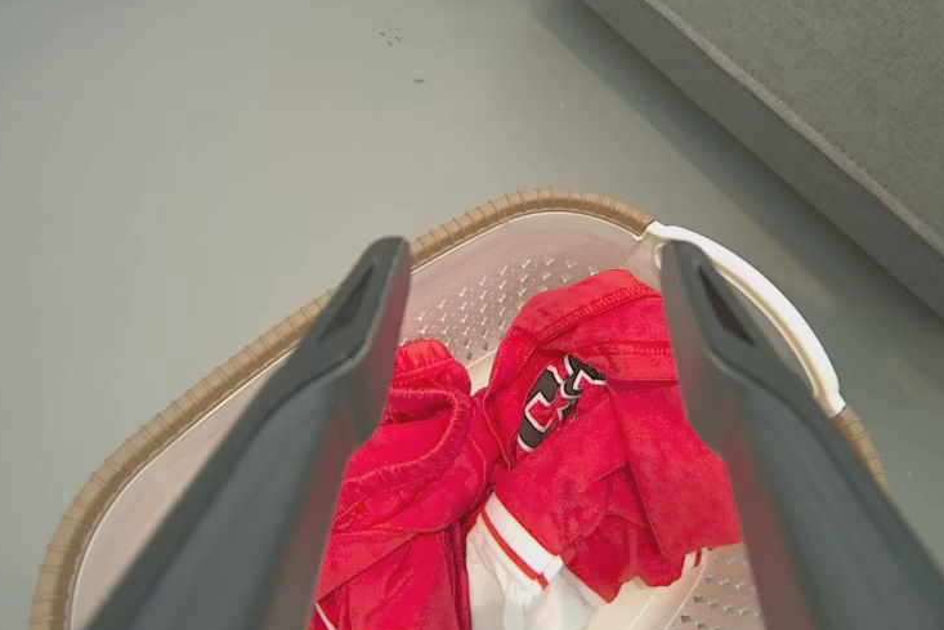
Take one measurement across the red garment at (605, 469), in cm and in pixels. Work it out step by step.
Physical size ~ 16.9 cm
Edge pixels: (539, 294), (648, 582)
Size in the image = sqrt((648 - 539)**2 + (582 - 294)**2) = 308 px
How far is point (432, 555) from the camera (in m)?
0.310
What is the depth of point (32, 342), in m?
0.394
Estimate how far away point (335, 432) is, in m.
0.076
